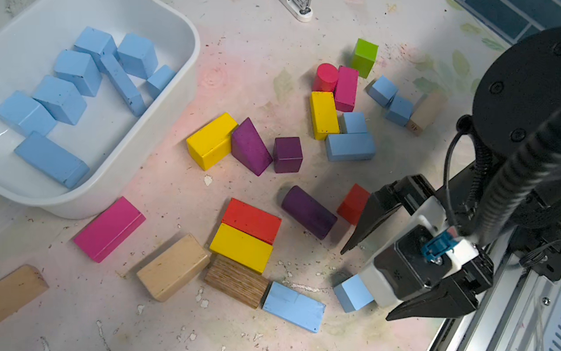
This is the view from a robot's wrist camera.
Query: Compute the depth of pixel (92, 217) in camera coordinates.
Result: About 314 millimetres
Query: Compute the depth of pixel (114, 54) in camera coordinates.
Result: About 384 millimetres
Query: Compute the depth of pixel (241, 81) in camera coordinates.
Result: About 417 millimetres
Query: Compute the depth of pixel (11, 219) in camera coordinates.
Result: About 306 millimetres
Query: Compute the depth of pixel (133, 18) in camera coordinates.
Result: About 393 millimetres
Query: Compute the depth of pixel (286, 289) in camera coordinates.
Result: About 288 millimetres
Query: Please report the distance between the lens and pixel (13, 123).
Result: About 321 millimetres
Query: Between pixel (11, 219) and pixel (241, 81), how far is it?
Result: About 286 millimetres
